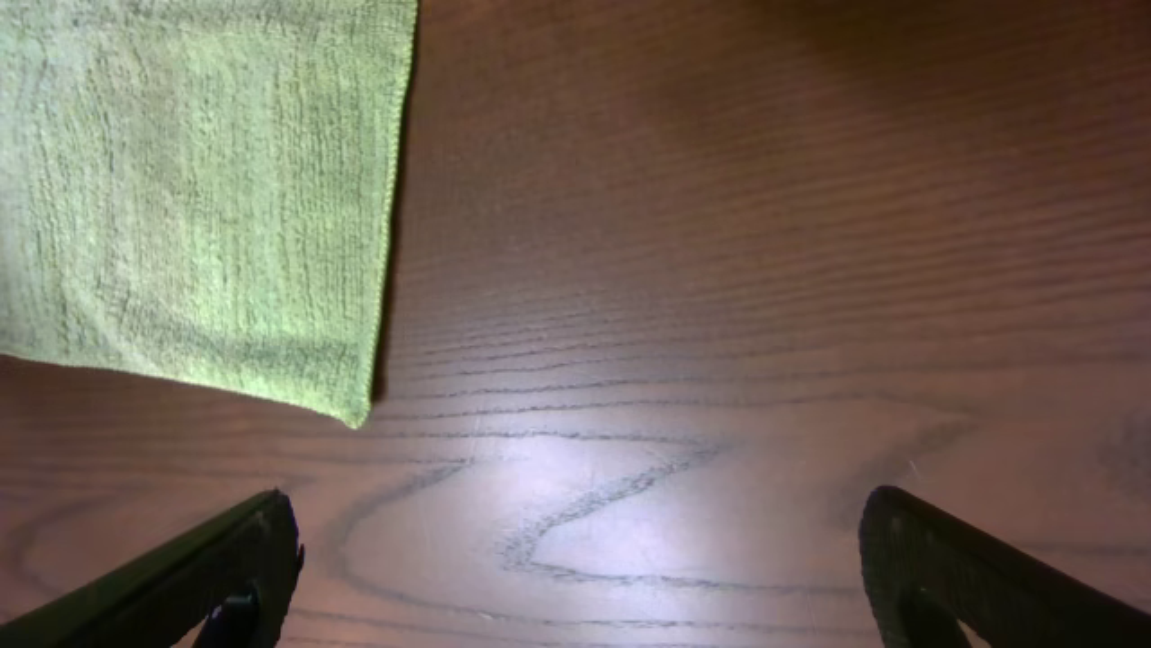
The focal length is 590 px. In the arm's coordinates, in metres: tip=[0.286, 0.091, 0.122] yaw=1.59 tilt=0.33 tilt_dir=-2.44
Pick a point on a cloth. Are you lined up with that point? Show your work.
Cloth: at (202, 110)
Where the gripper would land: (645, 352)
Error right in the image ≈ -0.187 m
Error up in the image ≈ 0.095 m
Image right, in the arm's axes = (cos(yaw), sin(yaw)) = (cos(1.59), sin(1.59)) = (-0.019, 1.000)
Image up, in the arm's axes = (-sin(yaw), cos(yaw)) = (-1.000, -0.019)
Move = error right · image right + error up · image up = -0.187 · (-0.019, 1.000) + 0.095 · (-1.000, -0.019) = (-0.091, -0.189) m
New position = tip + move = (0.286, 0.091) + (-0.091, -0.189) = (0.195, -0.098) m
Distance to move = √((-0.091)² + (-0.189)²) = 0.210 m
Lined up (within 0.02 m)? 0.210 ≥ 0.02, so no
